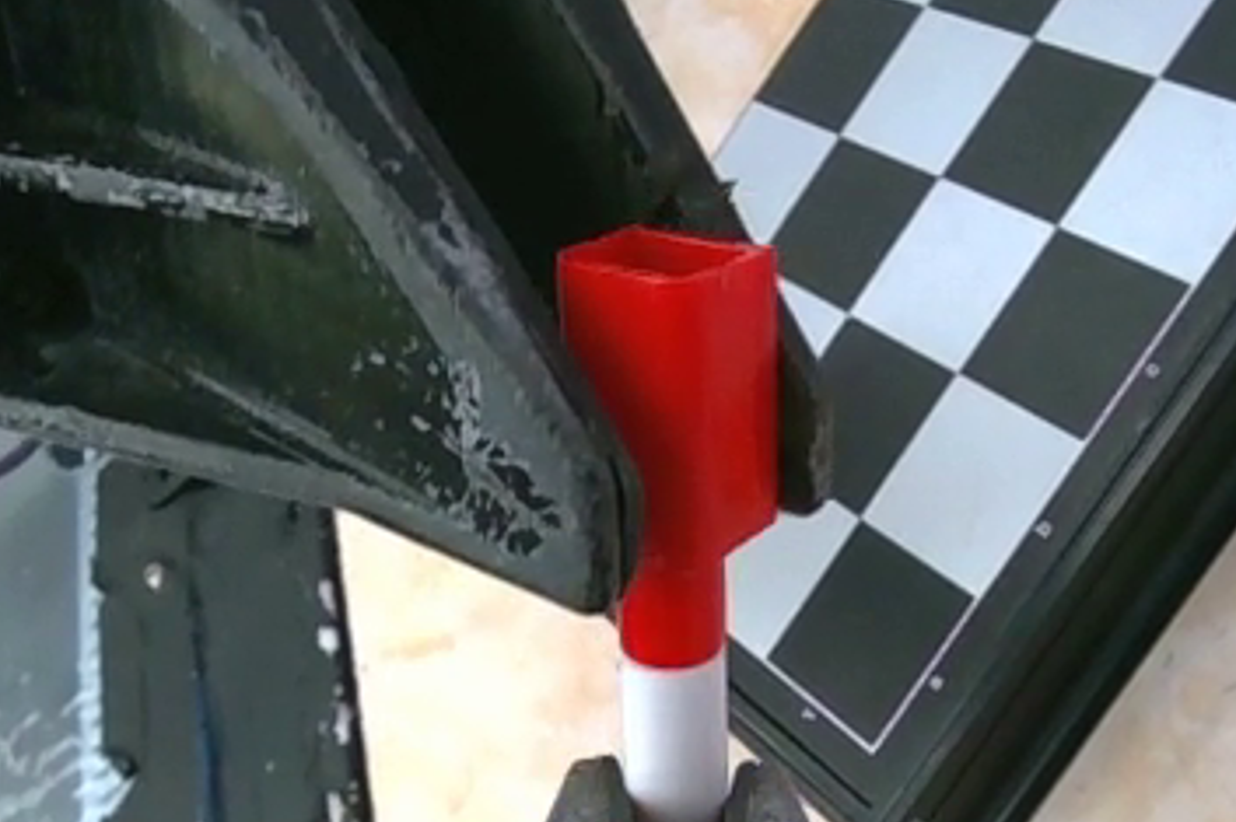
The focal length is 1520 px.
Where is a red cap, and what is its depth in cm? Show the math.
Pixel: (667, 299)
Edge pixels: (668, 236), (668, 666)
Span in pixels = 666 - 236 = 430 px
True span ≈ 3.3 cm
Distance from the camera = focal length × true span / span in pixels = 1520 × 3.3 / 430 = 11.7 cm
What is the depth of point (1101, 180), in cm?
30.3
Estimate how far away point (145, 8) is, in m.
0.119
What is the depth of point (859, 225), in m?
0.341
